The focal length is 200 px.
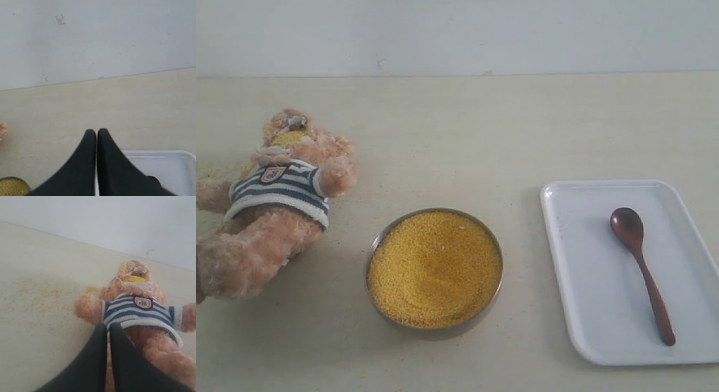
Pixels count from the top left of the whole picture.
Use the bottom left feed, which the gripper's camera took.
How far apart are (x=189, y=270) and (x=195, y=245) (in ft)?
0.30

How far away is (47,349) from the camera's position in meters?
0.32

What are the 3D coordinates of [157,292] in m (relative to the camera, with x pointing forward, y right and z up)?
(0.367, 0.110, 0.003)

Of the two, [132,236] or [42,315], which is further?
[132,236]

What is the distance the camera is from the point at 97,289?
0.47m

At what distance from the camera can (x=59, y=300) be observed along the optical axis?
411mm

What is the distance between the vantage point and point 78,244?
0.65 m

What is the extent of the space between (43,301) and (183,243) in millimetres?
486

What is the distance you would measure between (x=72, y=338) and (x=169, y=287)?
1.129 ft

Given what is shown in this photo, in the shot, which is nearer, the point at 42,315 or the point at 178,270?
the point at 42,315

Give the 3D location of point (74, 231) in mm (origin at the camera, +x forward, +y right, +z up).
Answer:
(656, -77, 204)

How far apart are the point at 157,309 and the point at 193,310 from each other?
0.06m

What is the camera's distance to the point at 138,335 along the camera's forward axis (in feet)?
0.90

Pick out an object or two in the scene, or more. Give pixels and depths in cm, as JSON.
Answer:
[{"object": "teddy bear", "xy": [141, 314], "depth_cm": 28.9}]

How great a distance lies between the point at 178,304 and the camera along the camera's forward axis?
1.650 ft

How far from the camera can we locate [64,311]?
15.26 inches

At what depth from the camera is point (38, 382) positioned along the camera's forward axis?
10.75 inches
